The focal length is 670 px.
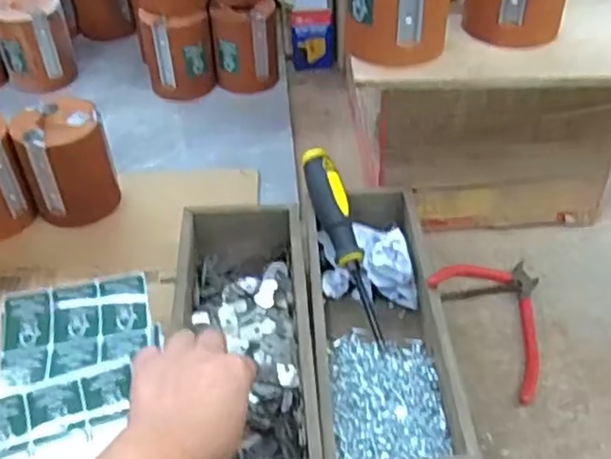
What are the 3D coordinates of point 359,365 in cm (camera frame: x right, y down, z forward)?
(4.3, 10.6, 52.7)

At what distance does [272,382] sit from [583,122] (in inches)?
13.77

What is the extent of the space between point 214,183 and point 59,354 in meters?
0.285

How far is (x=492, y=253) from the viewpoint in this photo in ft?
2.089

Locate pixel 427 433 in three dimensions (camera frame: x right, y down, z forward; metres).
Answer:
(0.086, 0.144, 0.474)

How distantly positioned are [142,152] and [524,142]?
411 millimetres

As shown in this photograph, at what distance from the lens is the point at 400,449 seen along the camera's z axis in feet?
1.532

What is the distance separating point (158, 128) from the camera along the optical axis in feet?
2.639

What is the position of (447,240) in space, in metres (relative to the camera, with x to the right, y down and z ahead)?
(0.138, 0.010, 0.645)

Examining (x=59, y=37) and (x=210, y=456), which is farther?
(x=59, y=37)

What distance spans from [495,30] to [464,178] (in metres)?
0.146

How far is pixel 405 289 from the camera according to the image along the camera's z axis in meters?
0.571

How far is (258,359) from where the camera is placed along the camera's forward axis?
1.721ft

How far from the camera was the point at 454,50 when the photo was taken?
20.37 inches

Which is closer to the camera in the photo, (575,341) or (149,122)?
(575,341)

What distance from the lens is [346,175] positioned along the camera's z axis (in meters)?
0.762

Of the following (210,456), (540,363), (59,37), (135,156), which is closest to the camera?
(210,456)

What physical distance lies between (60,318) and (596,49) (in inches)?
18.24

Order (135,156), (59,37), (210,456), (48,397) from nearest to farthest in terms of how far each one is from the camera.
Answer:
(210,456) → (48,397) → (135,156) → (59,37)

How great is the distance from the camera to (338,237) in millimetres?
580

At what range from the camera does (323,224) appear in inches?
23.20

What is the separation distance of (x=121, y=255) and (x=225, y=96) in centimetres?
26.3

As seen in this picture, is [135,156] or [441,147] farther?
[135,156]
